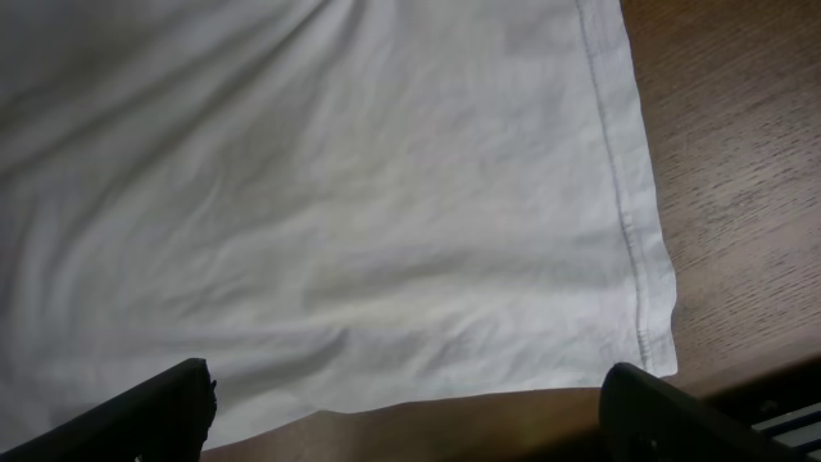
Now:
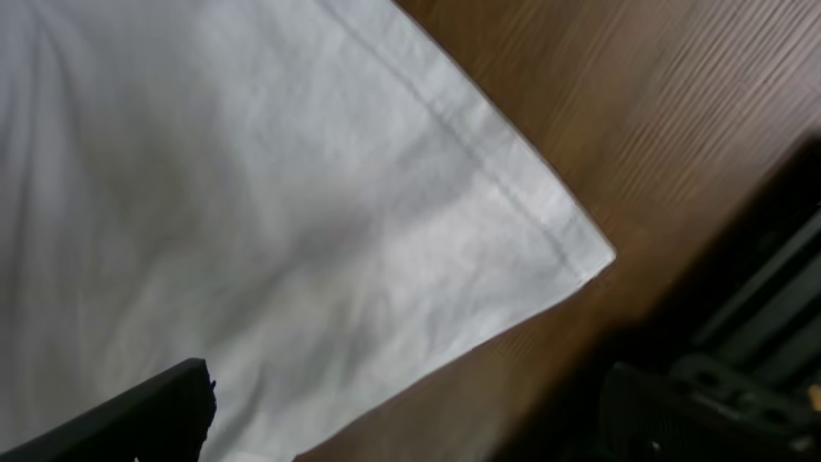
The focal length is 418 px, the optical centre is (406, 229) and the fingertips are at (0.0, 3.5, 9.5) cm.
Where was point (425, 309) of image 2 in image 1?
[519, 346]
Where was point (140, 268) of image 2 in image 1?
[296, 203]
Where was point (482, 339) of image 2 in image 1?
[549, 386]
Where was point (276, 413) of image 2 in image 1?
[344, 373]
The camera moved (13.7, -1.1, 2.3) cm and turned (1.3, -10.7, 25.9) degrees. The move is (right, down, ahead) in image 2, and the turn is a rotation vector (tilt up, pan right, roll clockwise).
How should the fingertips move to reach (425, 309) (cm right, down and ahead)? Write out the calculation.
In image 1: (519, 346)
Lens distortion: small
With the camera's turn undone = (519, 346) rotated by (-1.3, 10.7, -25.9) degrees = (654, 281)
Disparity in x = 654 − 425 = 229 px
Pixels from centre = 654 − 406 = 248 px
Depth = (focal length × move right − pixels from centre × move ahead) ÷ disparity = (418 × 13.7 − 248 × 2.3) ÷ 229 = (5726.6 − 570.4) ÷ 229 = 5156.2 ÷ 229 = 22.5 cm
Right of the camera = (x − centre x) × depth ÷ focal length = (425 − 406) × 22.5 ÷ 418 = 1.0 cm
Down from the camera = (y − centre y) × depth ÷ focal length = (309 − 229) × 22.5 ÷ 418 = 4.3 cm
From the fingertips = (right, down, depth) − fingertips = (1.0, 4.3, 22.5) − (0.0, 3.5, 9.5) = (1.0, 0.8, 13.0) cm
Between the fingers? no
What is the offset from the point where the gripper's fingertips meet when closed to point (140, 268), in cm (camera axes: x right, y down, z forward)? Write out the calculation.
In image 1: (296, 203)
Lens distortion: small
With the camera's turn undone = (296, 203) rotated by (-1.3, 10.7, -25.9) degrees = (376, 245)
Disparity in x = 376 − 140 = 236 px
Pixels from centre = 376 − 406 = -30 px
Depth = (focal length × move right − pixels from centre × move ahead) ÷ disparity = (418 × 13.7 − (-30) × 2.3) ÷ 236 = (5726.6 − (-69)) ÷ 236 = 5795.6 ÷ 236 = 24.6 cm
Right of the camera ≈ -15.9 cm
Down from the camera ≈ 2.3 cm
From the fingertips = (right, down, depth) − fingertips = (-15.9, 2.3, 24.6) − (0.0, 3.5, 9.5) = (-15.9, -1.2, 15.1) cm
Between the fingers? no
